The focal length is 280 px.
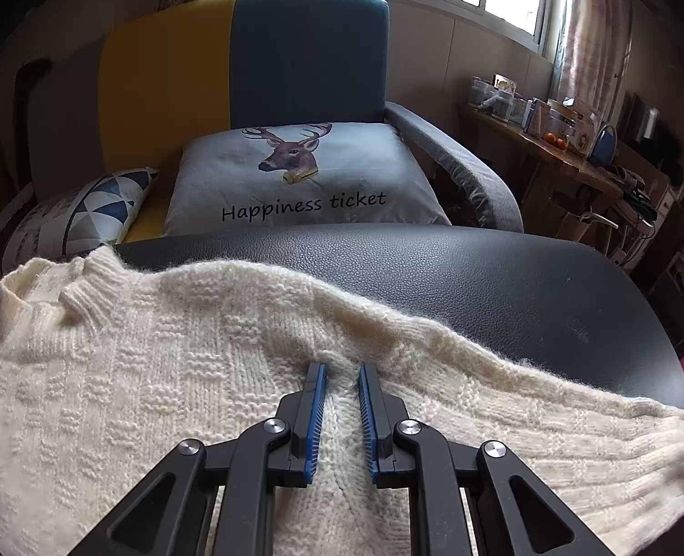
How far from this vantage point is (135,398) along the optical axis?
92 mm

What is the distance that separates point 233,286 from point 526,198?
84.6cm

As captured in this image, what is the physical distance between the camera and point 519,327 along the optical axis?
0.15 meters

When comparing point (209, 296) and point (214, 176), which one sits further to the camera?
point (214, 176)

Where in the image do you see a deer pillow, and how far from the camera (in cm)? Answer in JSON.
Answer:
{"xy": [296, 176], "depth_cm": 44.3}

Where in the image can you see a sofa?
(306, 49)

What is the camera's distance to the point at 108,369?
0.10 meters

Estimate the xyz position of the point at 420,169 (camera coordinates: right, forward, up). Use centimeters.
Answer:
(15.9, 52.3, 22.2)

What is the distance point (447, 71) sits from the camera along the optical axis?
0.76 metres

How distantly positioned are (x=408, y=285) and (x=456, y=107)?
3.409 ft

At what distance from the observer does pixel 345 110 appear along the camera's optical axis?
58.7 centimetres

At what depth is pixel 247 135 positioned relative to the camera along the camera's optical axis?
47.6 cm

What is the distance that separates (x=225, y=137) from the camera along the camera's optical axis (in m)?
0.48

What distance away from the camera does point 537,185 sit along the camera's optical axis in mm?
618

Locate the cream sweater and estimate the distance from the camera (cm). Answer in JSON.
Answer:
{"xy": [129, 381], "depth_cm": 9.6}

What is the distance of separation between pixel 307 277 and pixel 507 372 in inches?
4.51

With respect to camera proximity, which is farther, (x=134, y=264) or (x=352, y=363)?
(x=134, y=264)

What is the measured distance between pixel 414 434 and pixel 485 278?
140 millimetres

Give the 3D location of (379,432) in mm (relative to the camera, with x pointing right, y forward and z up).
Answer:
(11, 73, -45)

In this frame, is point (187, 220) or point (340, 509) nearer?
point (340, 509)
